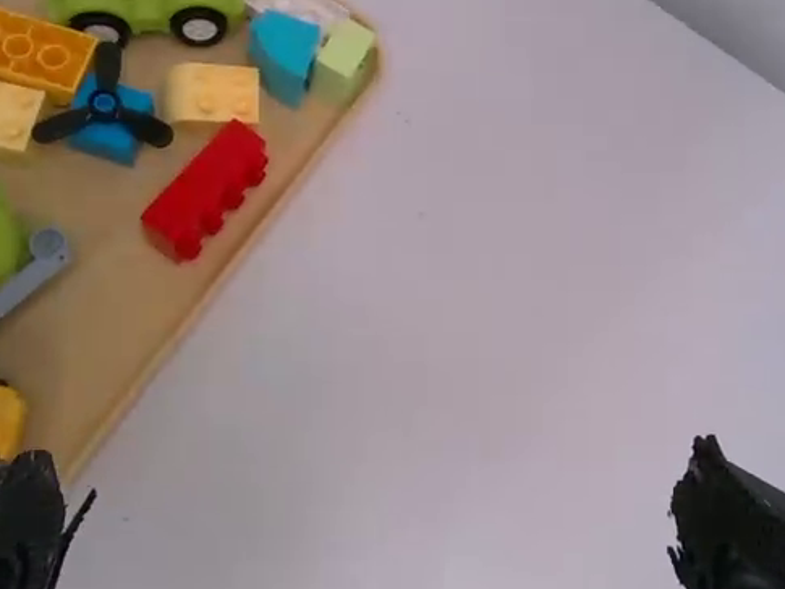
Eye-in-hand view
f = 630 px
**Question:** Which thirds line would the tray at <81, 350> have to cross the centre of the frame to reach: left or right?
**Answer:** right

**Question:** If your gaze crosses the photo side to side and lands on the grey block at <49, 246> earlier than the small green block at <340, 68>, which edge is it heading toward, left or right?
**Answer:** right

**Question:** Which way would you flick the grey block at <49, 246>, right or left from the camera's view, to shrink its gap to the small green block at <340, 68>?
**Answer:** right

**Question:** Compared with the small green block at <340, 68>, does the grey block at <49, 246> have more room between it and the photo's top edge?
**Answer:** yes

